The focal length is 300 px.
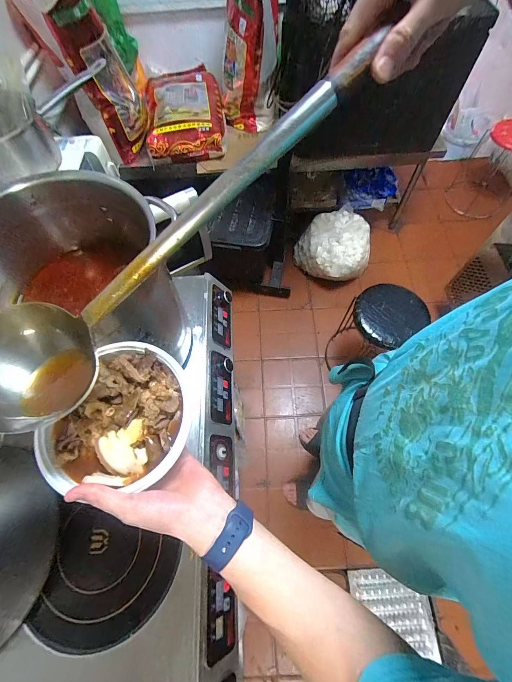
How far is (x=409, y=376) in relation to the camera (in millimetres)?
323

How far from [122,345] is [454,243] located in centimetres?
232.3

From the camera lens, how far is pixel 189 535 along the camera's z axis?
11.24 inches

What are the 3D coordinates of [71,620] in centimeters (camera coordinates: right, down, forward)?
(-29.3, 44.5, 48.2)

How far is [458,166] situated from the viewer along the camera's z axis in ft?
7.063

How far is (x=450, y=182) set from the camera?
2119 mm

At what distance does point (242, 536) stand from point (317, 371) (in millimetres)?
1286

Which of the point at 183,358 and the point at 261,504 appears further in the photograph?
the point at 261,504

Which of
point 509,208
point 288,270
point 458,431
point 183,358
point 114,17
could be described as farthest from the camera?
point 509,208

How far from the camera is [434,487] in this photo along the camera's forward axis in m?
0.238

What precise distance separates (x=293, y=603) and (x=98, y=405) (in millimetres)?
268

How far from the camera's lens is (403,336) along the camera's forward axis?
1.125 metres

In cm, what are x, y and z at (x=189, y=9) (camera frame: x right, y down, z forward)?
(-25.0, -123.9, 113.2)

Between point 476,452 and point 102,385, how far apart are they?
34.9 centimetres

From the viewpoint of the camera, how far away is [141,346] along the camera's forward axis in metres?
0.367

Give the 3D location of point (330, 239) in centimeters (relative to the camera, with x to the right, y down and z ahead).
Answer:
(39.4, -54.0, 160.4)

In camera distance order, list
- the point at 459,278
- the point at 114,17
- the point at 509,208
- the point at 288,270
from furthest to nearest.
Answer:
1. the point at 509,208
2. the point at 288,270
3. the point at 459,278
4. the point at 114,17

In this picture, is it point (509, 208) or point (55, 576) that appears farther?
point (509, 208)

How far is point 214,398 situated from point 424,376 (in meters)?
0.431

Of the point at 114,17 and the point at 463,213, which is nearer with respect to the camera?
the point at 114,17

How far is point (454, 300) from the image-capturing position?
1480mm

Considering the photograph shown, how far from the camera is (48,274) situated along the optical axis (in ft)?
1.754

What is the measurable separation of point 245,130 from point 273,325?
96.3 cm
